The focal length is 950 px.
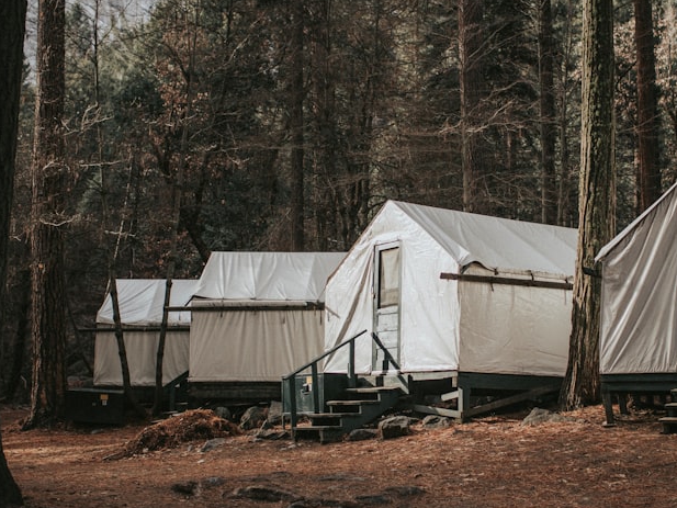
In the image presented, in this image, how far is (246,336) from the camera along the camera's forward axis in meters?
18.7

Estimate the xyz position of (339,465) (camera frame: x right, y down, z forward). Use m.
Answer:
(0.01, 2.13, 9.54)

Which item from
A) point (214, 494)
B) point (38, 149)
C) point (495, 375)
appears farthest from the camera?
point (38, 149)

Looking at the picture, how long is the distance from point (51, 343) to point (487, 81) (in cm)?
1113

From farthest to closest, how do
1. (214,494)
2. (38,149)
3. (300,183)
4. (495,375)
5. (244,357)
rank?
(300,183) → (244,357) → (38,149) → (495,375) → (214,494)

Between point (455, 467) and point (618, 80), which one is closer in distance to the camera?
point (455, 467)

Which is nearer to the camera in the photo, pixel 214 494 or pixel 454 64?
pixel 214 494

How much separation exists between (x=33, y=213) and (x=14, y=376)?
984cm

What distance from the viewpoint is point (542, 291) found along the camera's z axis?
44.2 ft

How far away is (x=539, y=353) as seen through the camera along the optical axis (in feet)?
43.2

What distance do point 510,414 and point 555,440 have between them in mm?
3452

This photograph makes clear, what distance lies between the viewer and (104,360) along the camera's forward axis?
812 inches

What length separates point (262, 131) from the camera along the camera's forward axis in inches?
996

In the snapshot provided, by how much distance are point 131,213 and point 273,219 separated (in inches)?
233

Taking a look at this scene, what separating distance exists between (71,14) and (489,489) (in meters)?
16.1

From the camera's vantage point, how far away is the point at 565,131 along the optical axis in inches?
675

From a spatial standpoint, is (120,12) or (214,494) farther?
(120,12)

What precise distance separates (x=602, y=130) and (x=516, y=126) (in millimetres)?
5658

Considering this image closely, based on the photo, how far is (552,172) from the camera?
22014mm

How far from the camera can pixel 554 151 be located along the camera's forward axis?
23.4 meters

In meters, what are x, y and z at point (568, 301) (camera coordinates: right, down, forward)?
(3.42, 0.70, 13.94)

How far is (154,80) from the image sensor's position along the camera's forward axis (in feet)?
94.2

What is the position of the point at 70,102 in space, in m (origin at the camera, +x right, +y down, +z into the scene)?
(-8.00, -4.53, 29.37)
